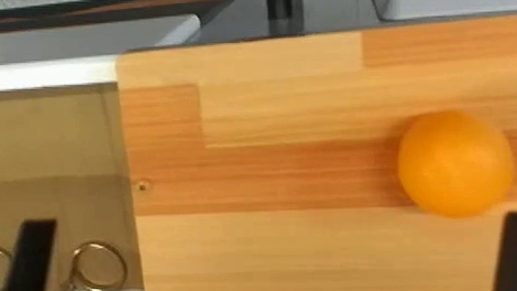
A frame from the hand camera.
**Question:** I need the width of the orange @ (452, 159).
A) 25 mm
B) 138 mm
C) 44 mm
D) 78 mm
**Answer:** C

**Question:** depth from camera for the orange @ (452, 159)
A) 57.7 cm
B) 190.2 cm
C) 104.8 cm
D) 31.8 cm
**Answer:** D

